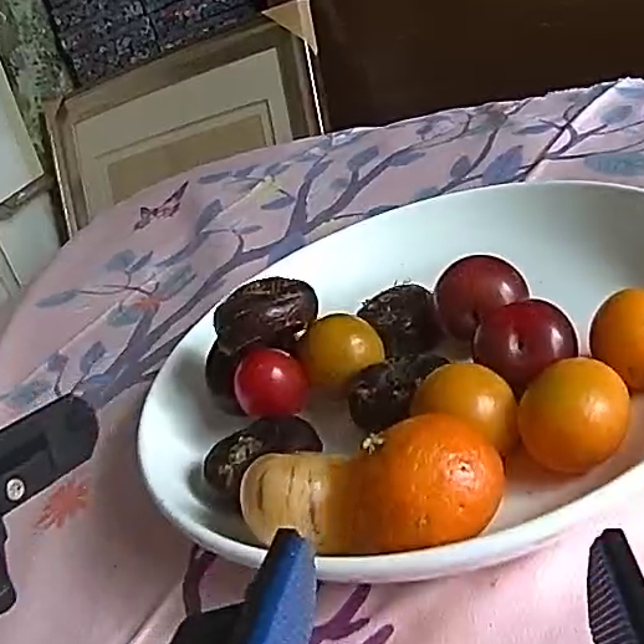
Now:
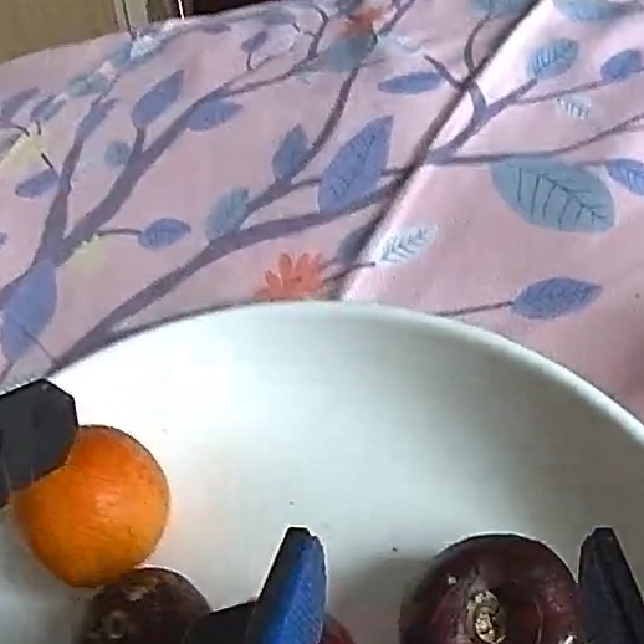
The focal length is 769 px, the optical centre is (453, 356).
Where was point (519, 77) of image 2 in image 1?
[596, 123]
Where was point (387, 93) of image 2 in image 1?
[517, 136]
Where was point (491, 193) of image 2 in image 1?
[584, 167]
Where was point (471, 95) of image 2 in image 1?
[568, 131]
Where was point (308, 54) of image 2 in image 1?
[463, 130]
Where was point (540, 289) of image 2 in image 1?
hidden
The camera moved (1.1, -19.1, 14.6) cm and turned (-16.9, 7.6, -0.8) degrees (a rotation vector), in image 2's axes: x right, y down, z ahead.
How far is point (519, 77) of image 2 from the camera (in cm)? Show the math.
Same point in image 1: (596, 123)
Lens distortion: too large to triangulate
Depth by eye ≈ 31.4 cm
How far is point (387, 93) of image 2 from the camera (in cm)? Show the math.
Same point in image 1: (517, 136)
Lens distortion: too large to triangulate
Depth by eye ≈ 31.9 cm
